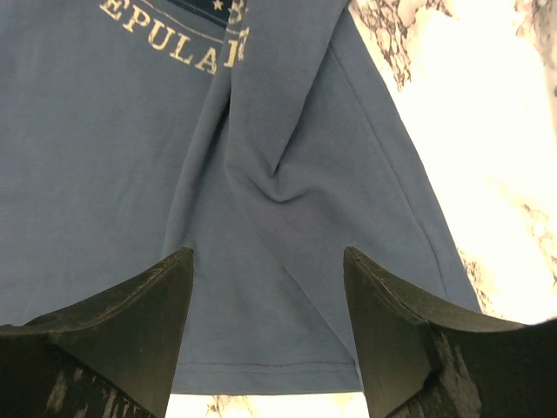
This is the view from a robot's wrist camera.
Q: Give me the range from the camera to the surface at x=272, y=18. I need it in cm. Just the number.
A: 18.0
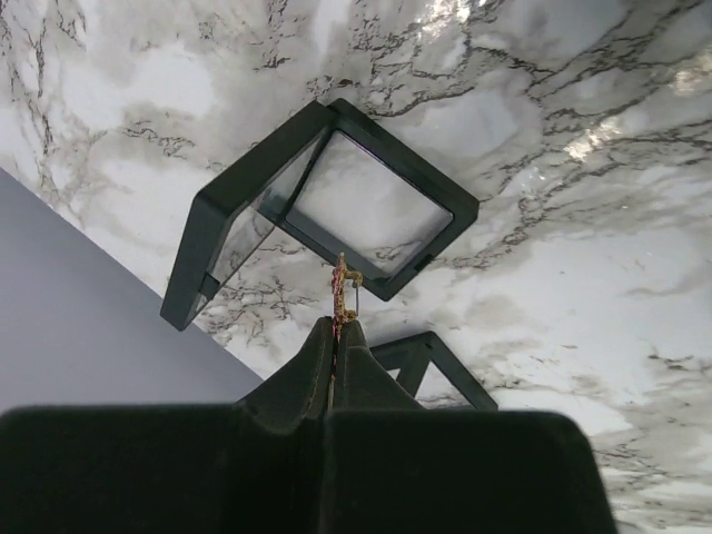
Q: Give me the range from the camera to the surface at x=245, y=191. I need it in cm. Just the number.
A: 11.6
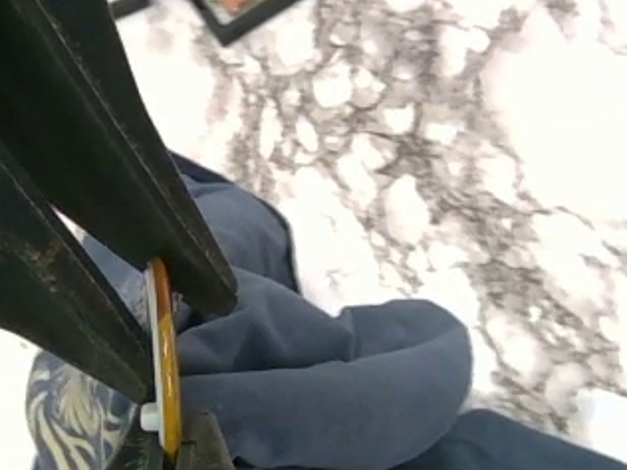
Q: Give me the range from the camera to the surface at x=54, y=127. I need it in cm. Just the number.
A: 12.4
